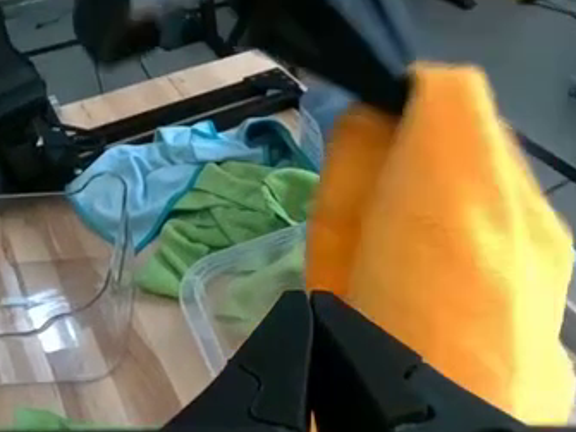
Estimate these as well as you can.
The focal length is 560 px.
the spot at pixel (95, 19) range from camera ... 0.179 m
distance between the spot at pixel (67, 224) and the spot at pixel (260, 171) ... 0.228 m
distance camera to the spot at pixel (447, 135) ... 0.223 m
d(the spot at pixel (447, 135), the spot at pixel (379, 417)) ... 0.177 m
the spot at pixel (124, 92) camera range ... 0.820 m
the spot at pixel (379, 417) depth value ... 0.062 m
camera-to-spot at pixel (165, 267) distance ... 0.550 m
